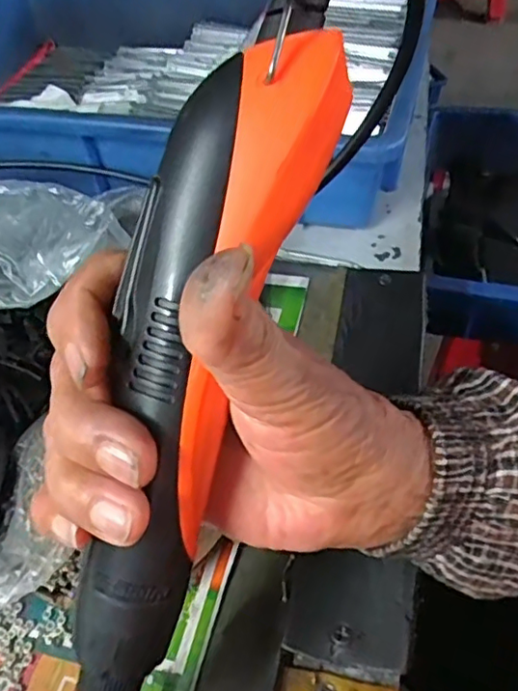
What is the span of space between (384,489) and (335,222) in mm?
271

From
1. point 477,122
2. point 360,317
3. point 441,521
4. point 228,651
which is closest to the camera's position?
point 441,521

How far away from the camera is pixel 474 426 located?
21.7cm

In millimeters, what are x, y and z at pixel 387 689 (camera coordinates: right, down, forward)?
(49, 132, 235)

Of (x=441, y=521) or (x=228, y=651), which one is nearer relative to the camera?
(x=441, y=521)

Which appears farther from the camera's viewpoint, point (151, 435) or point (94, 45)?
point (94, 45)

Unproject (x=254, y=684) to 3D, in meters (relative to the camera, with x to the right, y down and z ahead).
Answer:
(-0.002, 0.131, 0.237)

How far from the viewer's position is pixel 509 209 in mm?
594

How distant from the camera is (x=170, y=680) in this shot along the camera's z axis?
0.241m

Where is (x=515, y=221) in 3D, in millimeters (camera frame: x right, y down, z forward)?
(249, -120, 581)

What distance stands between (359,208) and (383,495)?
261 mm

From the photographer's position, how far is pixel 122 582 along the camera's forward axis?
0.564 ft

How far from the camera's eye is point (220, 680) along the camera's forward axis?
23.8cm

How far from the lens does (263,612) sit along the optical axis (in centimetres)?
25.3

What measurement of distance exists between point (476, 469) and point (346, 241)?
0.780 feet

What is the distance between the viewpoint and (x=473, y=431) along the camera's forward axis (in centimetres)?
21.5

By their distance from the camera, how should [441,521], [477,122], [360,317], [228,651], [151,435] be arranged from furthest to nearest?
[477,122] > [360,317] > [228,651] > [441,521] > [151,435]

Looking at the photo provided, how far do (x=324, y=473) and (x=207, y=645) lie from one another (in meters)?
0.121

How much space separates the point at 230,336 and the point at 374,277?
257mm

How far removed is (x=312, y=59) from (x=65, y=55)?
606 mm

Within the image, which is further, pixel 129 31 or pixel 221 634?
pixel 129 31

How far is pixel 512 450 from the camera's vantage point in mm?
215

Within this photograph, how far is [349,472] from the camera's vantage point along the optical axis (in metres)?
0.176
